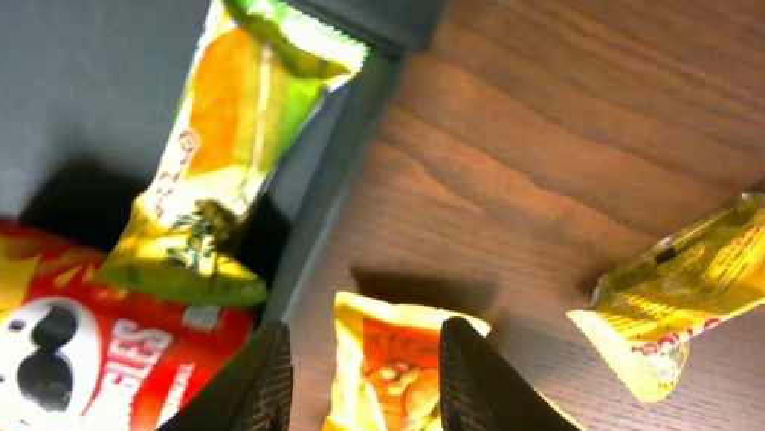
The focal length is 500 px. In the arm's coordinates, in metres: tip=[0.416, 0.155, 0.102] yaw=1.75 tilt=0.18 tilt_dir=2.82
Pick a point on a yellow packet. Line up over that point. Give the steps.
Yellow packet: pixel (752, 256)
Going straight down, the gripper lands at: (337, 194)
Offset right in the image: about 0.163 m
Offset up in the image: about -0.024 m
Image right, in the arm's axes = (cos(yaw), sin(yaw)) = (cos(1.75), sin(1.75)) = (-0.178, 0.984)
Image up, in the arm's axes = (-sin(yaw), cos(yaw)) = (-0.984, -0.178)
Move = offset right * image right + offset up * image up = 0.163 * (-0.178, 0.984) + (-0.024) * (-0.984, -0.178) = (-0.005, 0.165) m
Goal = tip + move = (0.416, 0.155) + (-0.005, 0.165) = (0.411, 0.320) m
Length of the move = sqrt((-0.005)^2 + 0.165^2) = 0.165 m
Lined up to begin with (within 0.02 m)? 0.165 >= 0.02, so no
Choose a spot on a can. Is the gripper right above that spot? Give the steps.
Can: pixel (35, 359)
Going straight down, the gripper lands at: (337, 194)
Offset right in the image: about -0.091 m
Offset up in the image: about -0.032 m
Image right, in the arm's axes = (cos(yaw), sin(yaw)) = (cos(1.75), sin(1.75)) = (-0.178, 0.984)
Image up, in the arm's axes = (-sin(yaw), cos(yaw)) = (-0.984, -0.178)
Move = offset right * image right + offset up * image up = -0.091 * (-0.178, 0.984) + (-0.032) * (-0.984, -0.178) = (0.048, -0.084) m
Goal = tip + move = (0.416, 0.155) + (0.048, -0.084) = (0.464, 0.071) m
Length of the move = sqrt(0.048^2 + (-0.084)^2) = 0.097 m
Lined up (within 0.02 m)? 0.097 >= 0.02, so no
